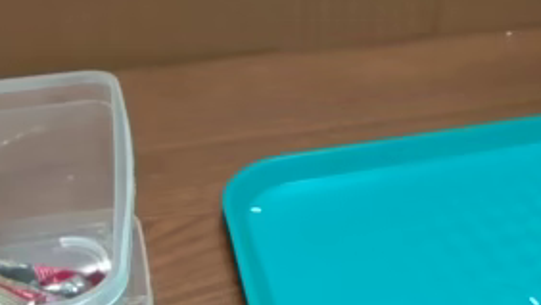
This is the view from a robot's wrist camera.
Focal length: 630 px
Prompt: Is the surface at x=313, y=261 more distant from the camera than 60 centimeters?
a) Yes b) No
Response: b

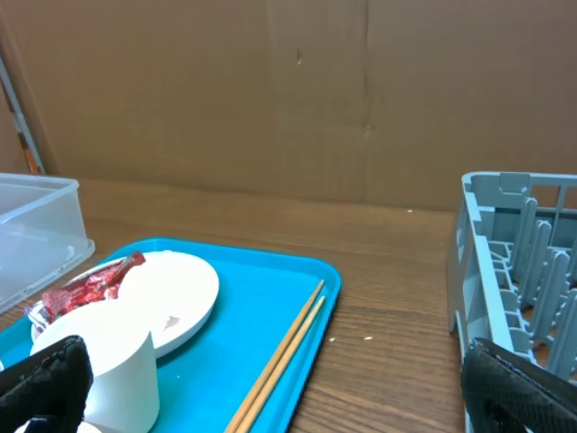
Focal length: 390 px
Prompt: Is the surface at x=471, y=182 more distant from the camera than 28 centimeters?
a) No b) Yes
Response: b

